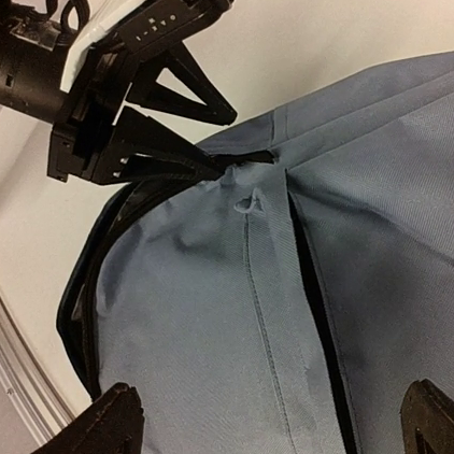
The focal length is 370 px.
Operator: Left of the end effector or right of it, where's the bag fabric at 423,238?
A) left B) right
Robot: B) right
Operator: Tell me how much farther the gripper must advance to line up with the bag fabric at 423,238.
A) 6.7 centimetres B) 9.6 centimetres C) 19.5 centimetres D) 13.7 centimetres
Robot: B) 9.6 centimetres
